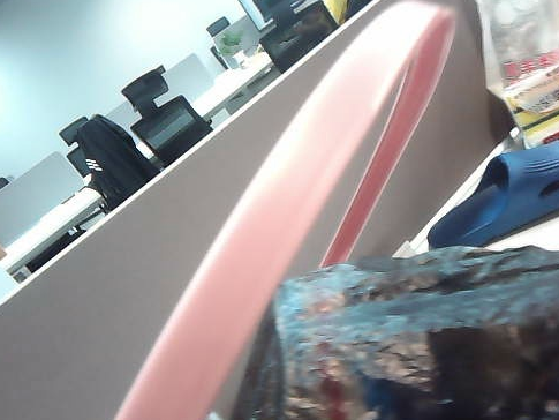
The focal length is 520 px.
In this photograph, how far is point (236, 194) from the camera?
0.650 meters

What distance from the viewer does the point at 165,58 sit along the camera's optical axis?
5.259 meters

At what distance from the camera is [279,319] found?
9.26 inches

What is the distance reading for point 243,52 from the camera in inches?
182.94

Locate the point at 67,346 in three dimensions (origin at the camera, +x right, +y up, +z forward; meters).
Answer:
(-0.225, -0.145, 0.553)

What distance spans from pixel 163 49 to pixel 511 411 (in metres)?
5.464

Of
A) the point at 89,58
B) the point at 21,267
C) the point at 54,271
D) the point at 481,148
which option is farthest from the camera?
the point at 89,58

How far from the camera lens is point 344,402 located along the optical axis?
19.9 centimetres

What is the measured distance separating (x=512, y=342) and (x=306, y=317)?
8.4 centimetres

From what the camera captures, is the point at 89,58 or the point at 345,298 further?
the point at 89,58

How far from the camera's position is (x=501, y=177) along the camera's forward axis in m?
0.753

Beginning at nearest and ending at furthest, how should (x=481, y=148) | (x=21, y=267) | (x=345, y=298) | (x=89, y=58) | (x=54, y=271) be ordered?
(x=345, y=298) → (x=54, y=271) → (x=481, y=148) → (x=21, y=267) → (x=89, y=58)

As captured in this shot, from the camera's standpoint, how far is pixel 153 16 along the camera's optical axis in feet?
17.004

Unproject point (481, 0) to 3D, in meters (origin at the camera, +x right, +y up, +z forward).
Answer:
(0.306, 0.317, 0.814)

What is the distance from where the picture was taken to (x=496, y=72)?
32.85 inches

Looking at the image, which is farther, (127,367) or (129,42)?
(129,42)

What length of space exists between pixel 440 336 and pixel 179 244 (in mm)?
449

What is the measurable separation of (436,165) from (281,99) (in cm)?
29.8

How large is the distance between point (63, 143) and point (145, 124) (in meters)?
2.203

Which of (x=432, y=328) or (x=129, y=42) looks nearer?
(x=432, y=328)

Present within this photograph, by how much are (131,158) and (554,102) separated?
253.5 cm

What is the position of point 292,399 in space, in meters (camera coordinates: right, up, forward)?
(0.005, -0.076, 0.205)

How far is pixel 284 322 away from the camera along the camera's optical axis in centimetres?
23.2
